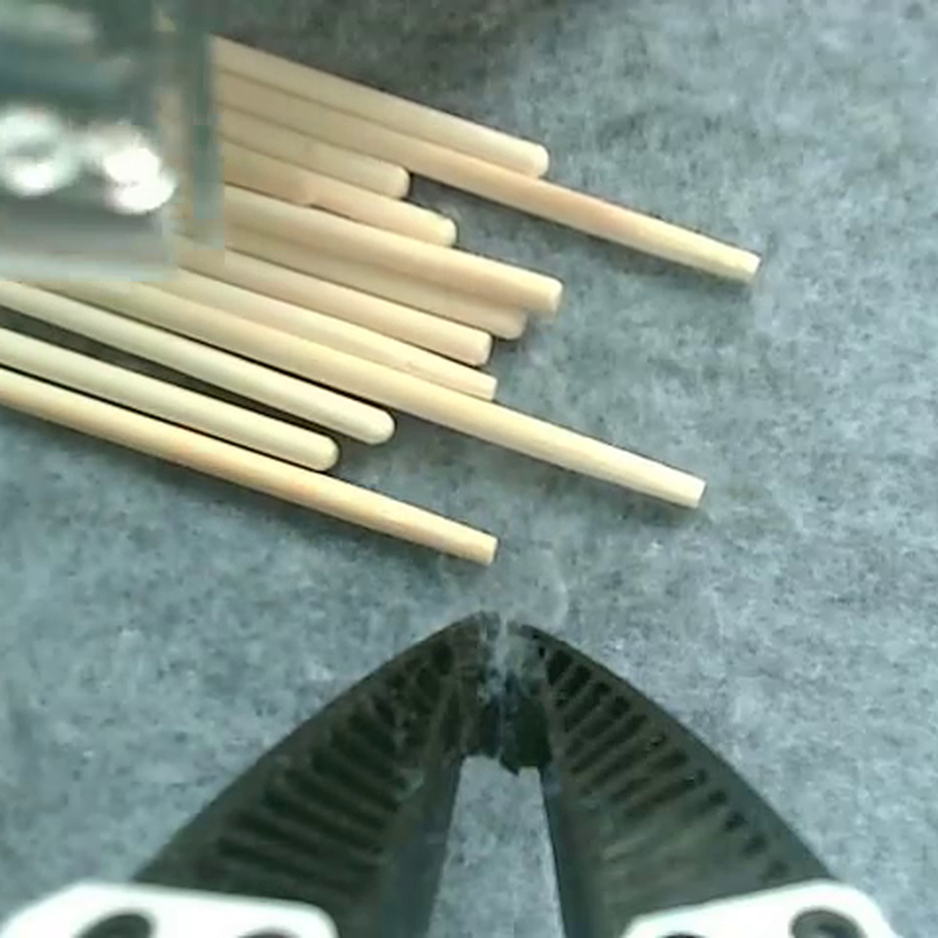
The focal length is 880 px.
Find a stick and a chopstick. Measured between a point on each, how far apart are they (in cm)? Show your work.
Stick: pixel (413, 118), depth ≈ 14.8 cm
Chopstick: pixel (157, 399), depth ≈ 14.1 cm
Offset across the image ≈ 6.2 cm
Depth offset = 14.8 - 14.1 = 0.7 cm
Distance = √(offset across the image² + depth offset²) = √(6.2² + 0.7²) = 6.2 cm
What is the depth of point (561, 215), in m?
0.145
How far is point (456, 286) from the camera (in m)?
0.143
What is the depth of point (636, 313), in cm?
14.5
